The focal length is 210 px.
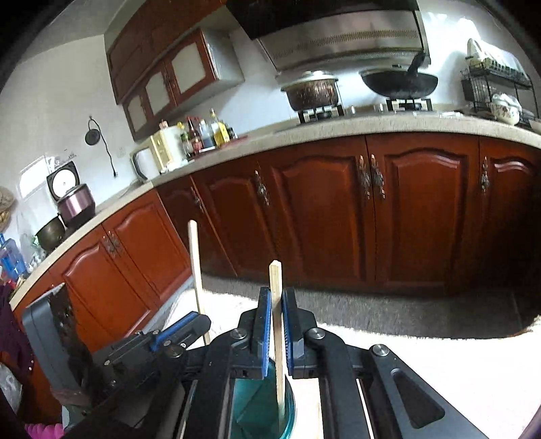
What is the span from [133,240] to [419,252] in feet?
4.733

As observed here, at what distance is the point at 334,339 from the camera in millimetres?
74

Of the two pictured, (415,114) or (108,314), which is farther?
(108,314)

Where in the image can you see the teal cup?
(250, 405)

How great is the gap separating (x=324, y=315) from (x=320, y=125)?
0.817 meters

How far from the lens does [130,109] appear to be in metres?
1.205

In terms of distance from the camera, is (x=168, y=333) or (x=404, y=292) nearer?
(x=168, y=333)

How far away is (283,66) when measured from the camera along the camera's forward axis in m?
0.871

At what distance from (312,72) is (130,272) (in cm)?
139.4

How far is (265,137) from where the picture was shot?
2.206 feet

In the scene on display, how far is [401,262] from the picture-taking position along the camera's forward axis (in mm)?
727

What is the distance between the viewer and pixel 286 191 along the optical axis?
787 millimetres

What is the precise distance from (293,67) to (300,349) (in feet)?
4.204

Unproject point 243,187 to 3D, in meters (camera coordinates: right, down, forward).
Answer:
(-0.129, -0.215, 0.864)

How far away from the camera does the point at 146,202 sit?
1099 millimetres

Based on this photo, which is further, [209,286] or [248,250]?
[209,286]

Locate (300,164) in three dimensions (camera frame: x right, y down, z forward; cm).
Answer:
(9.3, -26.1, 69.8)

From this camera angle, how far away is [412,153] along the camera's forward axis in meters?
0.498
